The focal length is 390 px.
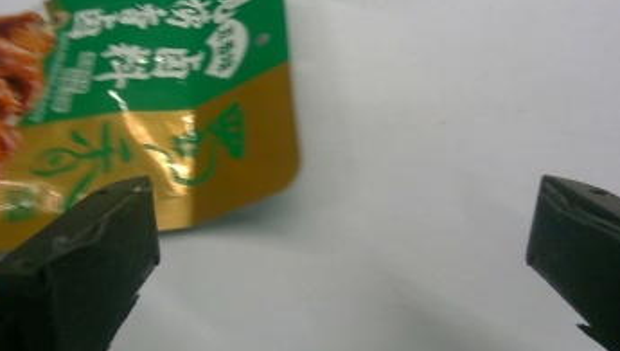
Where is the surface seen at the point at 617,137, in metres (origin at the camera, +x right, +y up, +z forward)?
(0.130, 0.016, 0.164)

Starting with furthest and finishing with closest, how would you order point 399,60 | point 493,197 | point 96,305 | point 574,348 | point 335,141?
point 399,60 > point 335,141 > point 493,197 > point 574,348 > point 96,305

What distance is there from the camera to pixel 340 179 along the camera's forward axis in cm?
16.6

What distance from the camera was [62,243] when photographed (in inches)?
2.45

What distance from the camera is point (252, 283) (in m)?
0.147

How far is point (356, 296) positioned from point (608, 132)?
129 mm

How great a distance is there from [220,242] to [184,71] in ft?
0.301

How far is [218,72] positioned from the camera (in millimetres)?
184

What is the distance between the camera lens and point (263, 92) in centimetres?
16.5

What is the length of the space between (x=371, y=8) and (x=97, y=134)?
16.1 centimetres

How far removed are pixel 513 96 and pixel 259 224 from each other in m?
0.130

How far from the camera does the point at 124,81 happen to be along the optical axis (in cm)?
18.8

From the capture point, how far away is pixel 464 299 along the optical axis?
0.449 feet

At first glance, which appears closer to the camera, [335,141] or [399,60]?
[335,141]

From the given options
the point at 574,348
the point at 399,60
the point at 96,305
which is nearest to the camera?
the point at 96,305

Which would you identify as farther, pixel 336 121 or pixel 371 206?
pixel 336 121

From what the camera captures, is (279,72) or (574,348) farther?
(279,72)

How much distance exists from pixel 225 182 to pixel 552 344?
0.127 metres

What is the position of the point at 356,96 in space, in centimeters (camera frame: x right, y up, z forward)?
(2.3, 3.9, 18.9)

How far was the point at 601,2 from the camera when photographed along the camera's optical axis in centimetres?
20.9

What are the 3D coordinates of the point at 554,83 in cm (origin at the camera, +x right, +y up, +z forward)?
(11.5, 4.3, 18.2)

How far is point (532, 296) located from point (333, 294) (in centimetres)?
6.9

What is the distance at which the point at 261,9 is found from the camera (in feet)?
0.627
